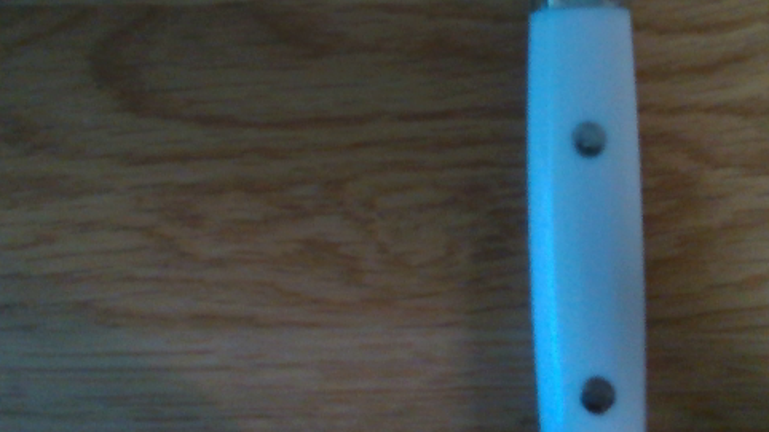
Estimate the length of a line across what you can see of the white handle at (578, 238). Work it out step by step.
Physical span ≈ 1.5 cm
Endpoints: (531, 240), (642, 236)
Span in the image = √((642 − 531)² + (240 − 236)²) = 111 px
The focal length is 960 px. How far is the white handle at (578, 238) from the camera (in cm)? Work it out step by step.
Depth = focal length × physical span ÷ span in the image = 960 × 1.5 ÷ 111 = 13.0 cm
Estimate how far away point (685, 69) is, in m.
0.155
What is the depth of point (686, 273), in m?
0.152
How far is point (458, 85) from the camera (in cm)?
15.5
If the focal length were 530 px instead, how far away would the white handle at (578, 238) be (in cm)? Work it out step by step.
Depth = focal length × physical span ÷ span in the image = 530 × 1.5 ÷ 111 = 7.2 cm
